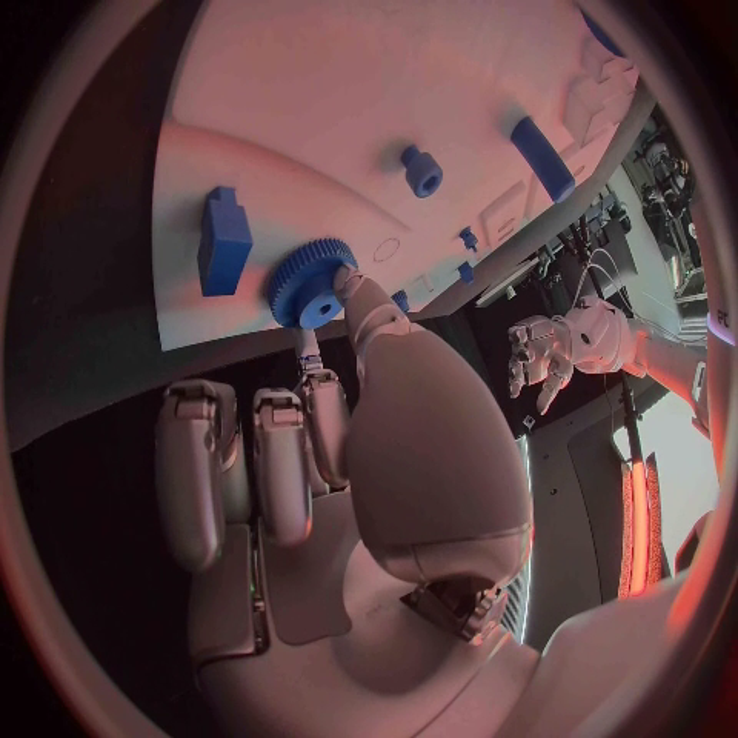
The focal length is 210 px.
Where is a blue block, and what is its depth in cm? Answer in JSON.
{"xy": [225, 239], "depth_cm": 4.9}
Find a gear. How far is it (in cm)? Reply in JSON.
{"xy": [314, 285], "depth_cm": 11.5}
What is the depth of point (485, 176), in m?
0.106
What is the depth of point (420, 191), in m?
0.068
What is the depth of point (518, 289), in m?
1.852
